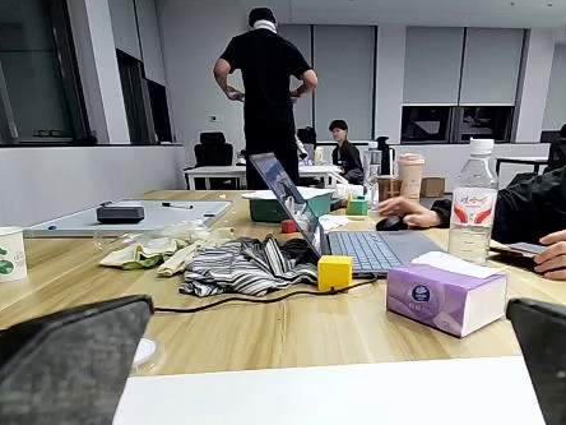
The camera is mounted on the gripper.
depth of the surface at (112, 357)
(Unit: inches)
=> 3.1
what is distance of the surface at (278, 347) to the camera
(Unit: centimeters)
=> 39.0
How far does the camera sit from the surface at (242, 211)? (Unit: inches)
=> 44.4
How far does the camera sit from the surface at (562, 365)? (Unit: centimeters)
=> 6.5
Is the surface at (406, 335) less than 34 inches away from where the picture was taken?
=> Yep
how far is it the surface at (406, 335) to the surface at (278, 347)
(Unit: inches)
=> 5.6
